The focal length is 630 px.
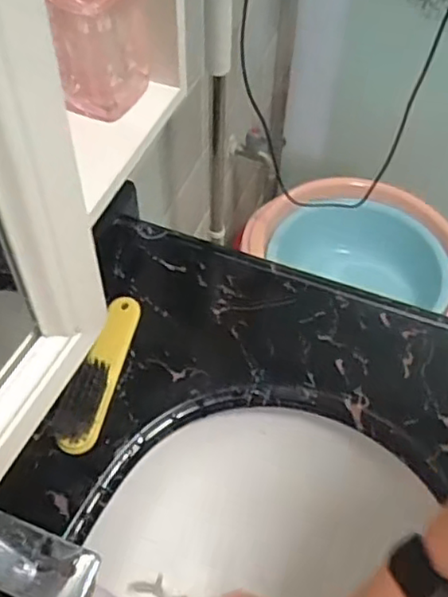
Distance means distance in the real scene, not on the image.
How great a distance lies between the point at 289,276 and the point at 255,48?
0.618 metres

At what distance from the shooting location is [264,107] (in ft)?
4.110

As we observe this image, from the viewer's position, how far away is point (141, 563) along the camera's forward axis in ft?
2.088

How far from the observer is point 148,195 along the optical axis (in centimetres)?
86.1

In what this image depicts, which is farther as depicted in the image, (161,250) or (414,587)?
(161,250)

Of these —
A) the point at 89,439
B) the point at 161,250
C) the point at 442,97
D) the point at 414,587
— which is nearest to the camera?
the point at 414,587

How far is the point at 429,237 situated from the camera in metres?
1.222

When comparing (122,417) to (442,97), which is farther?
(442,97)

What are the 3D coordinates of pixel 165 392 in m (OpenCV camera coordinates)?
(-0.056, 0.088, 0.618)

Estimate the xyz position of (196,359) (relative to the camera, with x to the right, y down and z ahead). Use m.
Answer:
(-0.028, 0.061, 0.652)

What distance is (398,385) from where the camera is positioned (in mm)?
637

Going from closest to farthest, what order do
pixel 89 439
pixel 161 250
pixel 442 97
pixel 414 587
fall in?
pixel 414 587 < pixel 89 439 < pixel 161 250 < pixel 442 97

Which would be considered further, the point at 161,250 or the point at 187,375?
the point at 161,250

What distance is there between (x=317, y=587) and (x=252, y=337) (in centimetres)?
23.6

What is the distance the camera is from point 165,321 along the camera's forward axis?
0.667 m

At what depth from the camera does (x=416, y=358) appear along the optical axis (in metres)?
0.655

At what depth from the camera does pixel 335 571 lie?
0.625m

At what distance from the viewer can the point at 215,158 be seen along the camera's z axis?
2.523ft

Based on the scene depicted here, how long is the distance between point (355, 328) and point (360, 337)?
0.040 ft

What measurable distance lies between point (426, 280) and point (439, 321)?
2.089 ft

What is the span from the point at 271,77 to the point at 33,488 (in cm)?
93.9

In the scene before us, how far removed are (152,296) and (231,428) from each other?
0.160m

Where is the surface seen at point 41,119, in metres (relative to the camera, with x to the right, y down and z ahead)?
(-0.075, -0.074, 0.251)
